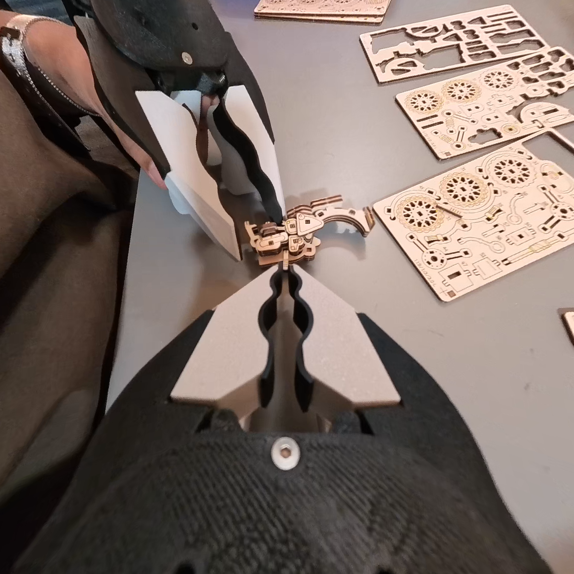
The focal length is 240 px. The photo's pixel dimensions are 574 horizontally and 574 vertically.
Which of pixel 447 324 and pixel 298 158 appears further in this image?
pixel 298 158

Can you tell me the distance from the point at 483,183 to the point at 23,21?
0.341 m

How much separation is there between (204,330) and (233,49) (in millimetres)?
187

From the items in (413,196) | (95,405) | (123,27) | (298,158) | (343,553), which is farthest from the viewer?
(298,158)

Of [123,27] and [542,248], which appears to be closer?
[123,27]

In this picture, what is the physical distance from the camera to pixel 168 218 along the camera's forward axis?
0.212m

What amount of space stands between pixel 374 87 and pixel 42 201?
29.7 centimetres

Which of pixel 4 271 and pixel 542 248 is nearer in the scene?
pixel 4 271

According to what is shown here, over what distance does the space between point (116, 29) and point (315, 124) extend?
0.543ft

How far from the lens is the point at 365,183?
7.99 inches

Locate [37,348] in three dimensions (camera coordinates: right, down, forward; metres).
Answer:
(-0.136, 0.033, 0.131)

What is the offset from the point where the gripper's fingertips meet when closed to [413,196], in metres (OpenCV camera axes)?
(0.100, -0.057, 0.038)

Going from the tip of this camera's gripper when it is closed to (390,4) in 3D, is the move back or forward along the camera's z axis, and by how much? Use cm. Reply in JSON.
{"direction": "forward", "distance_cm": 14.3}

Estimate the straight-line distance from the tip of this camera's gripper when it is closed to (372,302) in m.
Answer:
0.065

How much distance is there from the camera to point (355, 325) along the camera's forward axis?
0.290 feet

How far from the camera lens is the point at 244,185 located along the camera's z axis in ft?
0.646

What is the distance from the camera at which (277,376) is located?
154mm

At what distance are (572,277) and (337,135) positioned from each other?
207 millimetres

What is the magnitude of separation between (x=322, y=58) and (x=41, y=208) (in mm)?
309

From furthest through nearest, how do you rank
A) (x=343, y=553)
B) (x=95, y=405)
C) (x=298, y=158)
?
(x=298, y=158), (x=95, y=405), (x=343, y=553)

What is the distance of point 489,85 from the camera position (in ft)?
0.743

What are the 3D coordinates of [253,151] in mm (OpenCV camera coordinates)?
(-23, -93, 166)

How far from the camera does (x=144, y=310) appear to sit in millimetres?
182

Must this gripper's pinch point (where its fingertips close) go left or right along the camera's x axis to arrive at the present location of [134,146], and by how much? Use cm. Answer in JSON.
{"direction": "left", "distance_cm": 9.8}

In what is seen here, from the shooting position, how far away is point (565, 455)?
12.5 cm

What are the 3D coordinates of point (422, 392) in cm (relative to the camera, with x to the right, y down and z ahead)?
(3.7, 2.9, 6.6)

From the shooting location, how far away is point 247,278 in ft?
0.599
